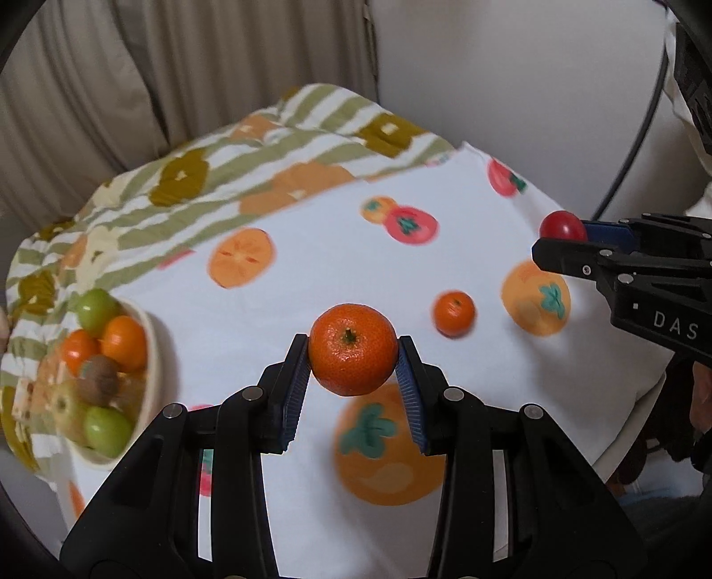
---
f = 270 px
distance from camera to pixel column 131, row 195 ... 0.772 m
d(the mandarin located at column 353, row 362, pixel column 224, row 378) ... 0.170 m
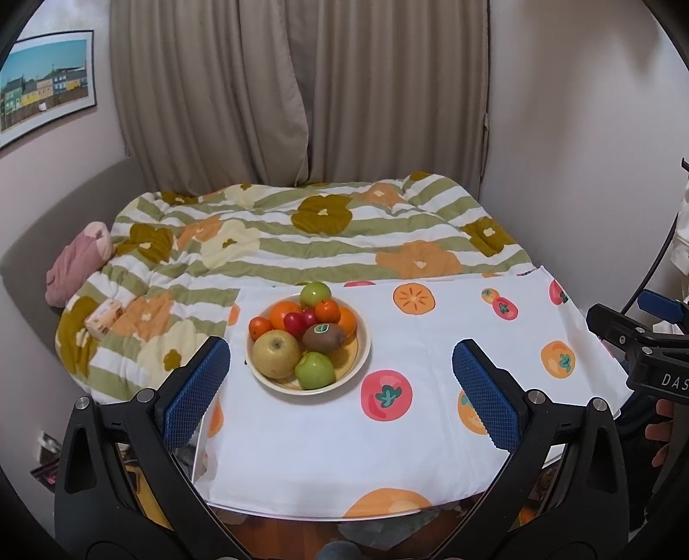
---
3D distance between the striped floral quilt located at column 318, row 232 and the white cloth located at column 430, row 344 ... 0.706 m
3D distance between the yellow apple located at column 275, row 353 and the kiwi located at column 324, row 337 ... 0.070 m
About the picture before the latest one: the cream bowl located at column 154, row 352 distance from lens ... 0.190 m
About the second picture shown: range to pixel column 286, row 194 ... 1.207 m
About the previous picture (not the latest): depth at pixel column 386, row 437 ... 0.174 m
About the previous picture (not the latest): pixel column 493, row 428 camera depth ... 0.063 m
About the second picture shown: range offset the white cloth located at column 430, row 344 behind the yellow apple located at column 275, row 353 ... 0.071 m
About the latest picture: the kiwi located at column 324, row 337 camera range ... 0.350 m
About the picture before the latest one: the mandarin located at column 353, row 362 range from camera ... 0.096 m
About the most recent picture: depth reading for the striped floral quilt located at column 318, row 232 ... 1.023 m
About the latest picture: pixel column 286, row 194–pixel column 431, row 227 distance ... 0.678 m
